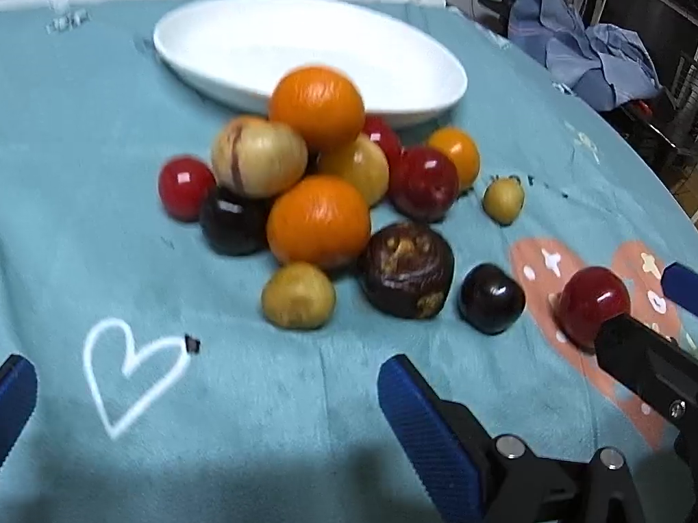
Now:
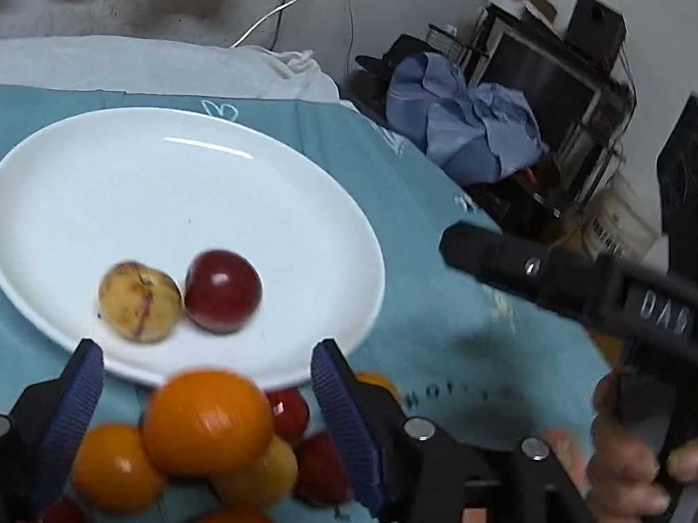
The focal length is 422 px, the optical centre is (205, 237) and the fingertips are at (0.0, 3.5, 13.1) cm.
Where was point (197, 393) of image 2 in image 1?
[306, 75]
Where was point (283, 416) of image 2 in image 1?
[379, 139]
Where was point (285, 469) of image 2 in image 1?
[377, 165]
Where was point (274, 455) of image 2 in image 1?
[368, 151]
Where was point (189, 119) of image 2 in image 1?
[313, 3]
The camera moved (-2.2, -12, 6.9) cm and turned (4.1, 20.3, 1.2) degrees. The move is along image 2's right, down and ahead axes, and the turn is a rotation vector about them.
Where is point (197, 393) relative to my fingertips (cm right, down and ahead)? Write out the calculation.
In image 1: (306, 75)
Lens distortion: too large to triangulate
Depth by eye ≈ 13.0 cm
Right of the camera ≈ -0.3 cm
Down from the camera ≈ 5.1 cm
From the fingertips = (right, down, depth) − fingertips = (-0.3, 5.1, 13.0) − (0.0, 3.5, 13.1) = (-0.3, 1.6, -0.1) cm
Between the fingers? maybe
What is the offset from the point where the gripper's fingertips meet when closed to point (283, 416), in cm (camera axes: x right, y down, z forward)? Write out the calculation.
In image 1: (379, 139)
Lens distortion: too large to triangulate
Depth by eye ≈ 17.3 cm
Right of the camera ≈ 3.5 cm
Down from the camera ≈ 8.0 cm
From the fingertips = (right, down, depth) − fingertips = (3.5, 8.0, 17.3) − (0.0, 3.5, 13.1) = (3.5, 4.5, 4.2) cm
Between the fingers? no
